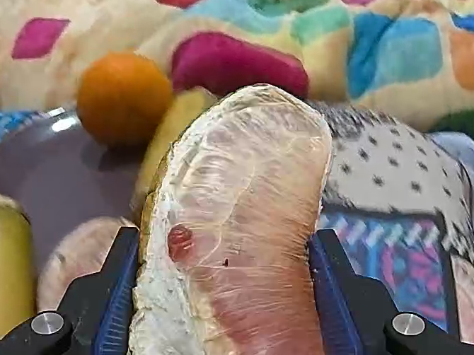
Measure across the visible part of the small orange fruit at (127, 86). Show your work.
Actual size ~ 6.2 cm
Edge pixels: (98, 140), (144, 57)
Size in the image = sqrt((144 - 98)**2 + (140 - 57)**2) = 95 px
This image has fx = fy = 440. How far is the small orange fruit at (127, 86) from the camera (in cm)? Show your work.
Distance from the camera = focal length * actual size / size in the image = 440 * 6.2 / 95 = 28.7 cm
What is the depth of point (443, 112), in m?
0.432
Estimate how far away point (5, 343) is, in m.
0.066
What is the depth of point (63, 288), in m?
0.147
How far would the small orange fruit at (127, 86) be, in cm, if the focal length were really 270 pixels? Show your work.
Distance from the camera = focal length * actual size / size in the image = 270 * 6.2 / 95 = 17.6 cm
